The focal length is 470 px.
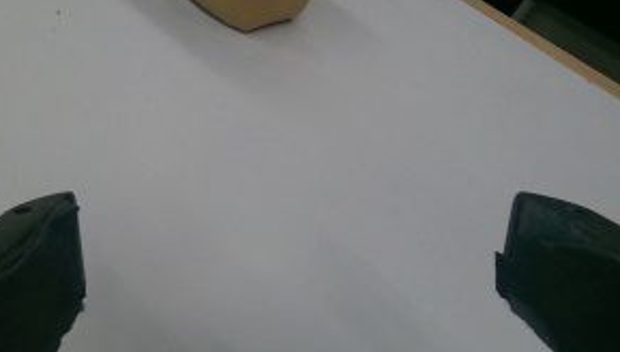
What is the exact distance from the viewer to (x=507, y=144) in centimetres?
26.1

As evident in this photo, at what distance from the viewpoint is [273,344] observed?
5.22 inches

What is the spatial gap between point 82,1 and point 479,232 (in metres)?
0.205

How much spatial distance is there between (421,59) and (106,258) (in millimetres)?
228

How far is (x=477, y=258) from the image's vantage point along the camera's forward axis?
0.628 feet

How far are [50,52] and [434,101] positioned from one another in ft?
0.632

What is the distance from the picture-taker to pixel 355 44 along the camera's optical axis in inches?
10.86

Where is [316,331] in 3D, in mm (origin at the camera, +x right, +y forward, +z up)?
(2, 141, -47)

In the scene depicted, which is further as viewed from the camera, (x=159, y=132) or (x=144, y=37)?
(x=144, y=37)

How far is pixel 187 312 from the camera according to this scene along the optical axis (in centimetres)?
12.9

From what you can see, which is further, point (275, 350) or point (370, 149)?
point (370, 149)

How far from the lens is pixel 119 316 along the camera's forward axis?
120 millimetres

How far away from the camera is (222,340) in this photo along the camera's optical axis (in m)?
0.127

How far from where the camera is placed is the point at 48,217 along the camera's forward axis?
0.245 ft

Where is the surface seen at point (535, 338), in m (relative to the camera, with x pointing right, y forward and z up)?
(0.079, 0.175, -0.058)

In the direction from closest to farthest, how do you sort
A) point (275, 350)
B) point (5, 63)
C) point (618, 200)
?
point (275, 350) → point (5, 63) → point (618, 200)

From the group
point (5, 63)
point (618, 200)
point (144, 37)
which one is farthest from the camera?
point (618, 200)

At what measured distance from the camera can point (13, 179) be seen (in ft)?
0.438

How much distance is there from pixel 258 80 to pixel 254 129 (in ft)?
0.118

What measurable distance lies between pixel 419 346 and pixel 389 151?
9.2 centimetres

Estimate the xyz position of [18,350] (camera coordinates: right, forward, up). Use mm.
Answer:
(-43, 63, -26)

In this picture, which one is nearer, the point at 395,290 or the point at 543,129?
the point at 395,290

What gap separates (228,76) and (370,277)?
4.31 inches
